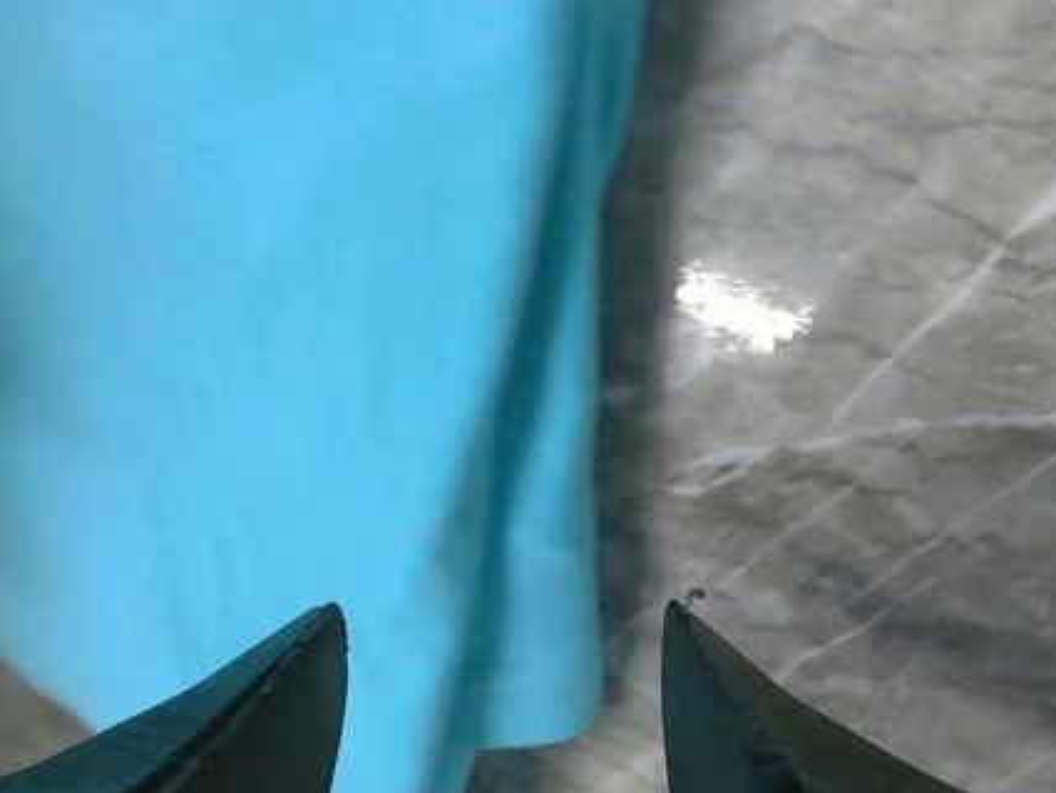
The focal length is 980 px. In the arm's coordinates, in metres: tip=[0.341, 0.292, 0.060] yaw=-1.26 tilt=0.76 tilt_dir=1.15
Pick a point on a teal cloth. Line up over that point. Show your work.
Teal cloth: at (229, 200)
Where the gripper would land: (609, 560)
Gap right in the picture ≈ -0.071 m
Gap up in the picture ≈ 0.058 m
Picture right, in the arm's axes = (cos(yaw), sin(yaw)) = (cos(-1.26), sin(-1.26)) = (0.306, -0.952)
Picture up, in the arm's axes = (-sin(yaw), cos(yaw)) = (0.952, 0.306)
Move = gap right × picture right + gap up × picture up = -0.071 × (0.306, -0.952) + 0.058 × (0.952, 0.306) = (0.033, 0.085) m
Target = tip + move = (0.341, 0.292) + (0.033, 0.085) = (0.374, 0.377) m
Length of the move = √(0.033² + 0.085²) = 0.091 m
Lined up to begin with (within 0.02 m)? 0.091 ≥ 0.02, so no
